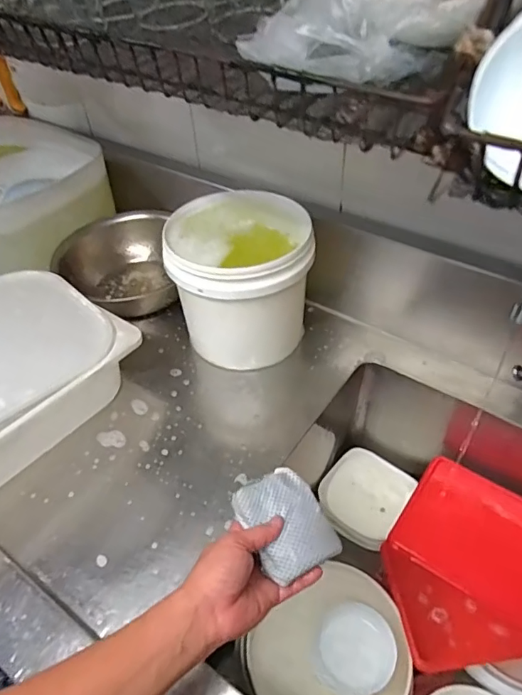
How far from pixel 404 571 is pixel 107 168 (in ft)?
2.94

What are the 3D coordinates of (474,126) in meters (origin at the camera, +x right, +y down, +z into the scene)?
(0.136, -0.141, 0.319)

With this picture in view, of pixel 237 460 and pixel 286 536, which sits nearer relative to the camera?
pixel 286 536

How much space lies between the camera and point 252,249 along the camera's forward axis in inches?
28.51

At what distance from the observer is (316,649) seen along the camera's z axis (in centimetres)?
68.1

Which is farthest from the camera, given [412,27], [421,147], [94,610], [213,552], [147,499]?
[147,499]

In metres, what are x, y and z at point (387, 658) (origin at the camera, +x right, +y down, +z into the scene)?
(0.165, 0.408, 0.655)

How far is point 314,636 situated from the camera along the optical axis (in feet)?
2.25

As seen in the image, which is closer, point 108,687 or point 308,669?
point 108,687

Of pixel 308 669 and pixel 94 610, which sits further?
pixel 308 669

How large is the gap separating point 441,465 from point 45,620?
0.60m

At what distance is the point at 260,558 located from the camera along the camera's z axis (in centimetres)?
51.0

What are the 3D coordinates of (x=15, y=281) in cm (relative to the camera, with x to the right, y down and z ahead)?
(-38.3, -10.3, 78.0)

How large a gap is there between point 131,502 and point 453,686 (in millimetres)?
508

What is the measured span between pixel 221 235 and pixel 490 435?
1.757 feet

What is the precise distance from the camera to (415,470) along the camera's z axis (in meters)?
0.89

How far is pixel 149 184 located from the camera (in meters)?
1.04

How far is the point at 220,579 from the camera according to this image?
0.44 metres

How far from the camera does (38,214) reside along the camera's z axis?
958mm

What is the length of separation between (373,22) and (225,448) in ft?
1.69

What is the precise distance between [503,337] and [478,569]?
34.5cm

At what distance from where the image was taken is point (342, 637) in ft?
2.23

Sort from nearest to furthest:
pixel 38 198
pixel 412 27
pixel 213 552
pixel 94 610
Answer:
1. pixel 412 27
2. pixel 213 552
3. pixel 94 610
4. pixel 38 198
